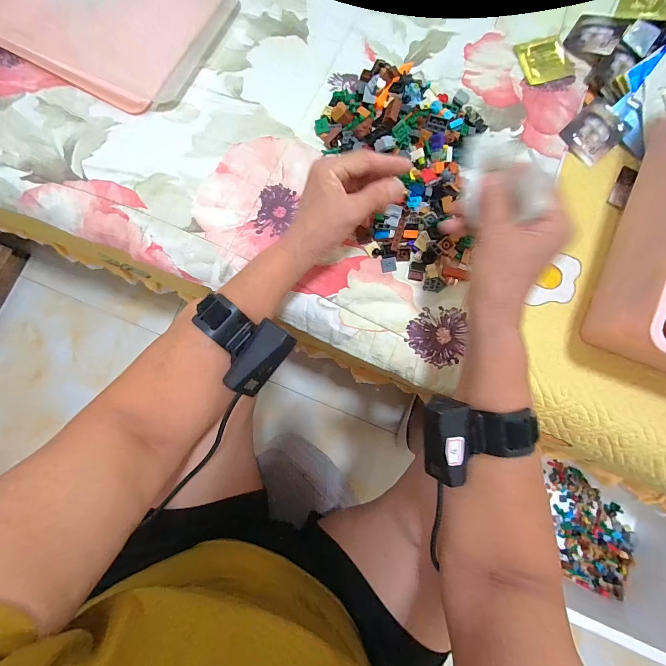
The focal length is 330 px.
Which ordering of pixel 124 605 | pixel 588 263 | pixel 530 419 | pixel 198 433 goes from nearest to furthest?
1. pixel 124 605
2. pixel 530 419
3. pixel 198 433
4. pixel 588 263

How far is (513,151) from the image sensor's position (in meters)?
0.411

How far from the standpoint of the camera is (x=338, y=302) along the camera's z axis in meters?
0.381

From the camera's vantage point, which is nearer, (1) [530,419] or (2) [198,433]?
(1) [530,419]

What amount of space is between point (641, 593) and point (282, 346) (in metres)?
0.986

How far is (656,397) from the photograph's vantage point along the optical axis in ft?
1.228

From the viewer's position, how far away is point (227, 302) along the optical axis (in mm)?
299

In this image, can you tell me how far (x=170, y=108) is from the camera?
415 millimetres

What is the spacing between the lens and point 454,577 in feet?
0.920

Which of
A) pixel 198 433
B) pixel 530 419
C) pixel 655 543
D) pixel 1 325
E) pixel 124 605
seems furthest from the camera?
pixel 1 325

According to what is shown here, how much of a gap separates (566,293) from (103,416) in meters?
0.488

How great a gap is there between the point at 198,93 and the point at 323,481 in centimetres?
61.5

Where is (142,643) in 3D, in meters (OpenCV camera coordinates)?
(-0.107, 0.175, 0.187)

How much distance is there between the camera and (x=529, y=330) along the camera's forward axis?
0.393 m

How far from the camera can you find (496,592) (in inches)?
9.93

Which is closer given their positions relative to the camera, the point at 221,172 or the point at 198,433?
the point at 198,433

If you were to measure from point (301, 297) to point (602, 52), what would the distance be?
1.591ft

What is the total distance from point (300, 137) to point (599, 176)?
1.211 ft

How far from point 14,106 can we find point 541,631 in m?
0.742

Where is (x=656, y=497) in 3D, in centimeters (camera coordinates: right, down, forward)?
(47.1, 24.0, 48.3)

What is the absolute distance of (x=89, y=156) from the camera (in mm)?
404

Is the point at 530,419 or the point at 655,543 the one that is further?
the point at 655,543

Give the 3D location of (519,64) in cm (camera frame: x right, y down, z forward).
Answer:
(24.2, -34.9, 43.0)
